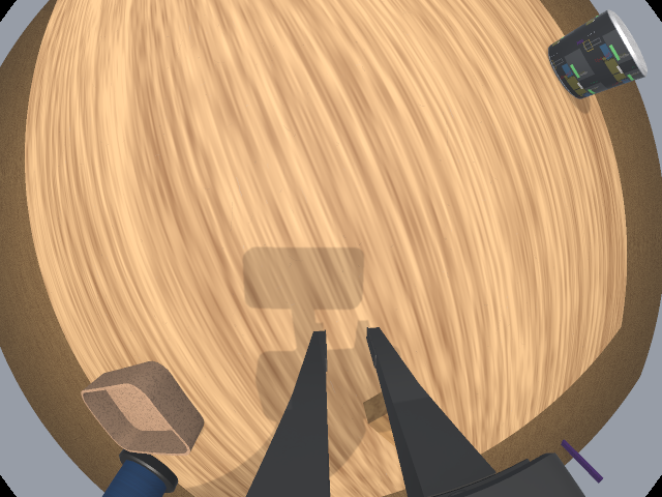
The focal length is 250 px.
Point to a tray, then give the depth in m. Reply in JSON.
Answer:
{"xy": [139, 412], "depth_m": 0.168}

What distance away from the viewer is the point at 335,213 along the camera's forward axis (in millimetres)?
156

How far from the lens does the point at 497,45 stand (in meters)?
0.142

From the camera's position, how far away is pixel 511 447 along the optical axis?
1.171 meters

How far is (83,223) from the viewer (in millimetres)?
145

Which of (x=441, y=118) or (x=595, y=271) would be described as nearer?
(x=441, y=118)

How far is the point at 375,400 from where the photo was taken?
17.0 cm

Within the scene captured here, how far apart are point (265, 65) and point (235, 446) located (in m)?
0.331

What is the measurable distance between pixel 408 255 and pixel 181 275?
160mm

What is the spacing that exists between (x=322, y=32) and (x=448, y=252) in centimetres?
18.9

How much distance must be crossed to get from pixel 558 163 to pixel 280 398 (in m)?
0.328

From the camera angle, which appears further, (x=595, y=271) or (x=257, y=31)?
(x=595, y=271)

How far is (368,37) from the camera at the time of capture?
140 mm

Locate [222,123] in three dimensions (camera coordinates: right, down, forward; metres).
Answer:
(-0.074, -0.085, 0.145)

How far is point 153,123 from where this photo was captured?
0.140 meters

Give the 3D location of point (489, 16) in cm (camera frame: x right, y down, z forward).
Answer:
(16.3, -23.8, 13.7)

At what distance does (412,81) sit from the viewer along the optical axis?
0.481ft
